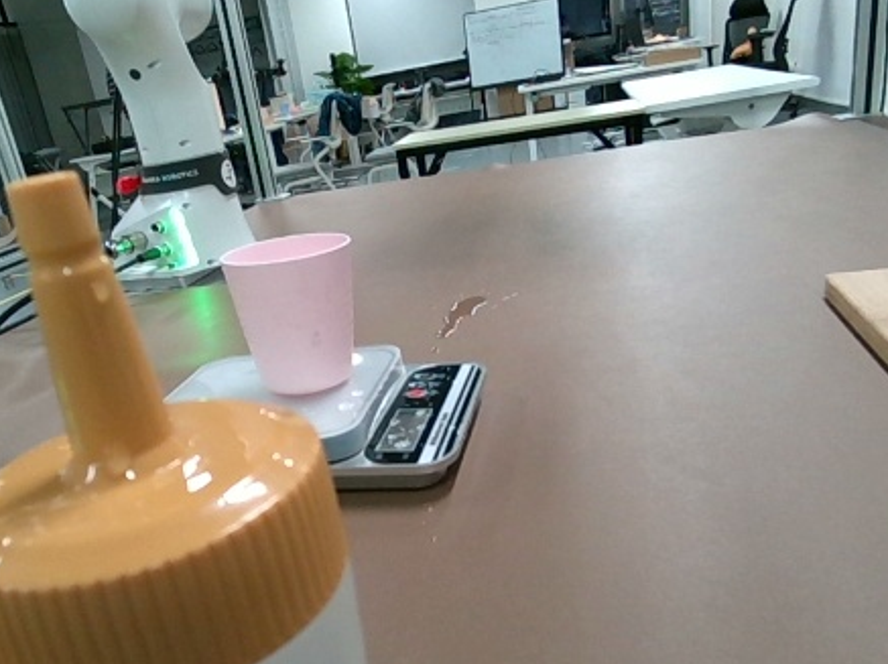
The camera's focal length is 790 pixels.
If you rotated this photo by 180 degrees, would the cup be the higher of the two, compared with the bottle at (151, 571)?

no

In a depth map coloured red for near and blue for far, would the bottle at (151, 571) be redder than the cup?

yes

Which wording, closer to or farther from, turns 'the cup is ___ the lens than the bottle at (151, 571)' into an incorrect statement?

closer to

If the cup were pushed directly toward the centre of the photo, which way would it move in the image, right or left?

right

